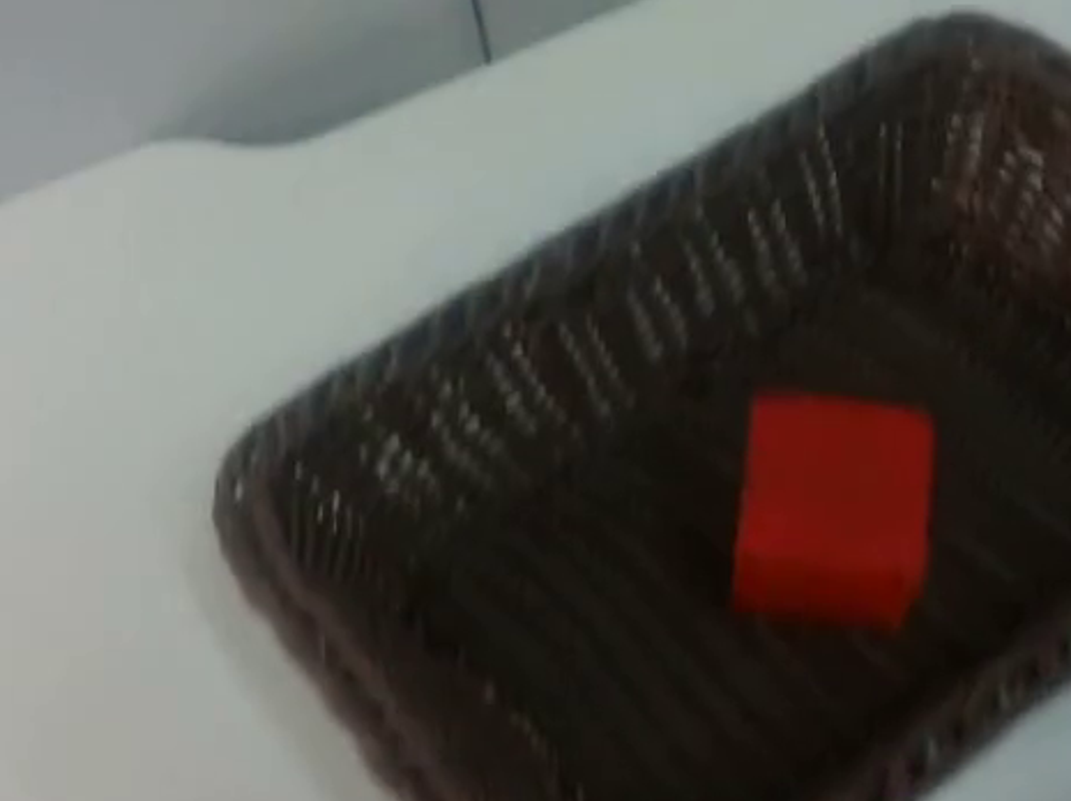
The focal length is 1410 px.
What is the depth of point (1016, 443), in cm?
44.0
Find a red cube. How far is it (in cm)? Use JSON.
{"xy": [839, 470], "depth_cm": 37.4}
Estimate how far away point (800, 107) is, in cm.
42.6
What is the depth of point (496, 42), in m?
0.559
